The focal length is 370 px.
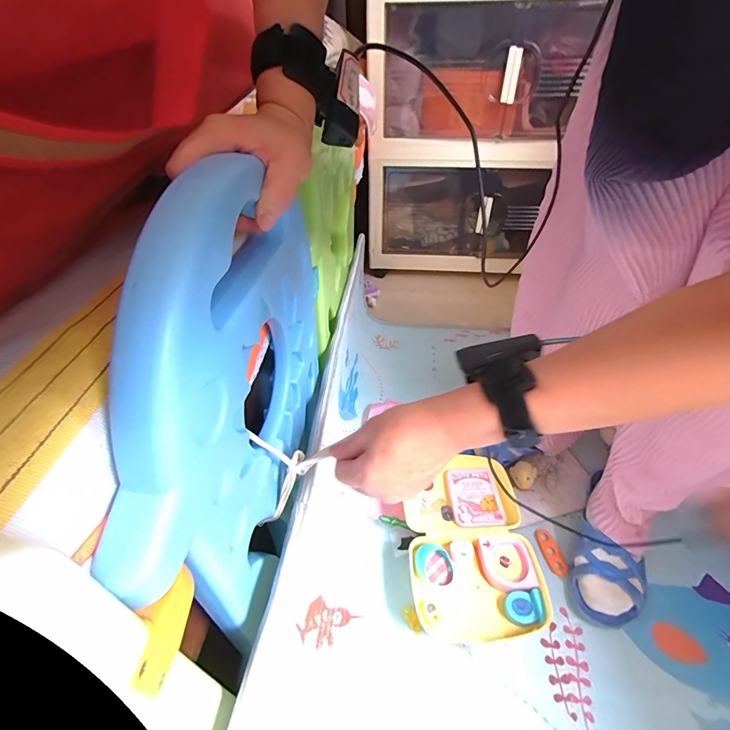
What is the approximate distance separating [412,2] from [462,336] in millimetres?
808

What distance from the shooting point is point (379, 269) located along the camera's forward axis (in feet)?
4.358

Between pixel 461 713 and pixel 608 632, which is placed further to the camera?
pixel 608 632

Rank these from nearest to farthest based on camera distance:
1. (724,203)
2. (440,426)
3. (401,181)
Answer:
(440,426), (724,203), (401,181)

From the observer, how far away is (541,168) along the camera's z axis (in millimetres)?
1086

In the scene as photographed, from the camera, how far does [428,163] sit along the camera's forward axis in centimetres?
109.5

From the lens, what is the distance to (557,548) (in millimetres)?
628

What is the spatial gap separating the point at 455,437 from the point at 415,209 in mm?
1123

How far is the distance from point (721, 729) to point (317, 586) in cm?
54.1

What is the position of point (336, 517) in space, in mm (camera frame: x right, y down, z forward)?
(-51, 270, 656)

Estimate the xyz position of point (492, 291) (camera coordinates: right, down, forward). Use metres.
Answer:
(0.424, -0.246, 1.232)

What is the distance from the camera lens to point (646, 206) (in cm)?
45.0

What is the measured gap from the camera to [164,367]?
18.1 cm

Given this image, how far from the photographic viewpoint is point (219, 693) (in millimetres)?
296

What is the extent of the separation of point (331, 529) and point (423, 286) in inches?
34.77

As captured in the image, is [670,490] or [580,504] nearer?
[670,490]

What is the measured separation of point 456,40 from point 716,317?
3.430ft

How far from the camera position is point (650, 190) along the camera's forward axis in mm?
445

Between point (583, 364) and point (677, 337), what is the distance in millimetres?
50

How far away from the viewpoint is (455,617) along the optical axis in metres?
0.523

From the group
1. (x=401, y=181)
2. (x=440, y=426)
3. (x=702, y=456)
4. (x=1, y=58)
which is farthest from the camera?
(x=401, y=181)

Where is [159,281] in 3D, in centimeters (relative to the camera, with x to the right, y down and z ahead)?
(-10.2, -4.1, 18.4)

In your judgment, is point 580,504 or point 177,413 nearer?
point 177,413
